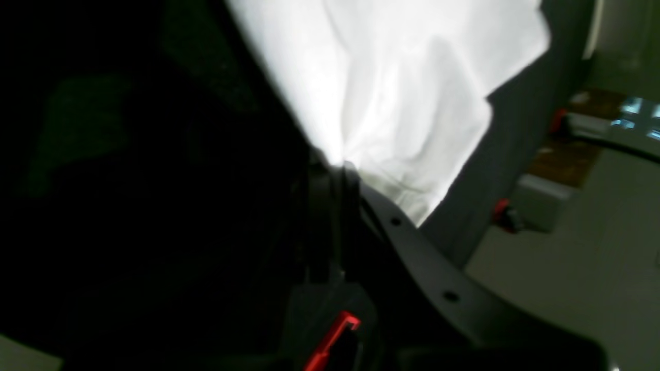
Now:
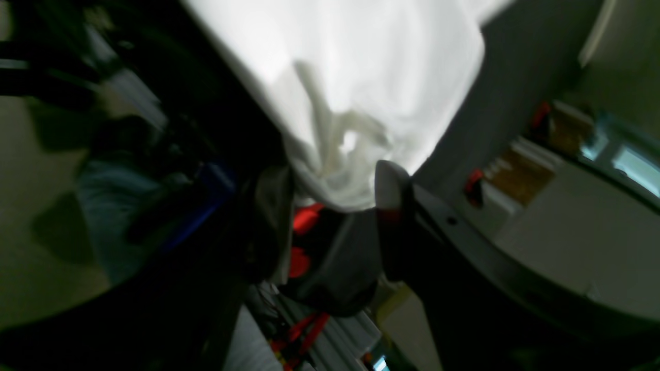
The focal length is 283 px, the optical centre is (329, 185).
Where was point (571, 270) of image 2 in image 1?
[654, 246]
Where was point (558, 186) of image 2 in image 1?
[610, 156]
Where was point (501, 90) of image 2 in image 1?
[493, 142]
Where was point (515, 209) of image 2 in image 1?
[569, 193]
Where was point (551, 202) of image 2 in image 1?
[608, 176]
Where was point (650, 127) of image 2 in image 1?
out of view
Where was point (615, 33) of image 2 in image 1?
[610, 18]
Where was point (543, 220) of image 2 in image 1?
[605, 198]
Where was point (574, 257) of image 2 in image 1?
[653, 231]
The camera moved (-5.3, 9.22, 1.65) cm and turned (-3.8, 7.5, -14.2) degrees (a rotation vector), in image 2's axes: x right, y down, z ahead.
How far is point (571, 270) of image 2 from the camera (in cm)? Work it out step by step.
Match in image 1: (654, 246)
Lens distortion: too large to triangulate
Depth by eye ≈ 158.1 cm
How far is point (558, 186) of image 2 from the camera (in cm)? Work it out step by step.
Match in image 1: (610, 156)
Lens distortion: small
With the camera's turn undone = (610, 156) rotated by (3.8, -7.5, 14.2) degrees = (546, 200)
Parallax in y = 200 - 186 = 14 px
Pixels from centre = 200 - 185 = 15 px
Depth = (focal length × move down - pixels from centre × move ahead) / parallax = (283 × 9.22 - 15 × 1.65) / 14 = (2609.26 - 24.75) / 14 = 2584.51 / 14 = 184.6 cm
